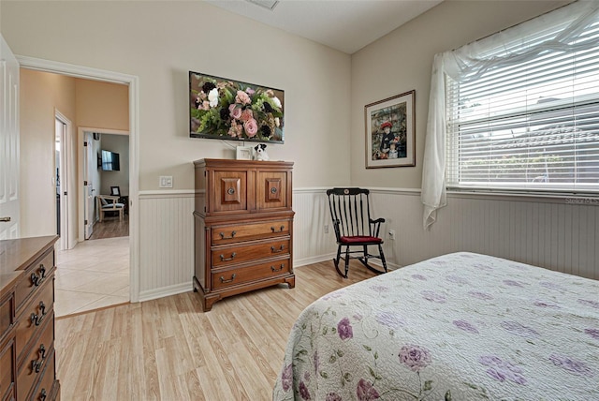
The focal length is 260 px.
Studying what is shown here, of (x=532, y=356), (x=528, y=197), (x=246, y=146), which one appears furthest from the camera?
(x=246, y=146)

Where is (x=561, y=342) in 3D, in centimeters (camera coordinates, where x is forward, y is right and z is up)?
(80, 79, -43)

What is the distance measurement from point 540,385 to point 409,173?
271cm

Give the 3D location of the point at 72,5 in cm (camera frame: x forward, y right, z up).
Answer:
(217, -187, 161)

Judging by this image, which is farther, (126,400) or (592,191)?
(592,191)

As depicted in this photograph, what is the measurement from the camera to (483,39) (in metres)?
2.39

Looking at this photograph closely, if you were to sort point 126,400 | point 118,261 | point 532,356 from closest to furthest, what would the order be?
point 532,356, point 126,400, point 118,261

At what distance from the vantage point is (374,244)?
10.1ft

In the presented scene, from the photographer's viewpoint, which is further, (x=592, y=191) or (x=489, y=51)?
(x=489, y=51)

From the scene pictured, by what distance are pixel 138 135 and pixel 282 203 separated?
4.92 feet

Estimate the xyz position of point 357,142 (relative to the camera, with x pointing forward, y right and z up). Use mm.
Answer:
(3840, 841, 841)

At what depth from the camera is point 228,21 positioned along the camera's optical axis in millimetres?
2871

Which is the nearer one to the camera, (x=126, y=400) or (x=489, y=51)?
(x=126, y=400)

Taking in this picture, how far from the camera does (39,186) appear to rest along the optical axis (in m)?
3.25

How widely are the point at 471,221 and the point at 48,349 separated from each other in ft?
10.2

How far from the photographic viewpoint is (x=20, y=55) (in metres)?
2.01

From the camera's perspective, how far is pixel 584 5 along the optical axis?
6.08 ft

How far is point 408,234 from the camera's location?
3.16 m

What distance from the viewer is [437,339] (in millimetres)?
797

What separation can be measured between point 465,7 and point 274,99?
2083mm

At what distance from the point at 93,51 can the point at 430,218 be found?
3581 millimetres

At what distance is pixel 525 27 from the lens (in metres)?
2.15

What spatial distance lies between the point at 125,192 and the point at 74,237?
474 cm
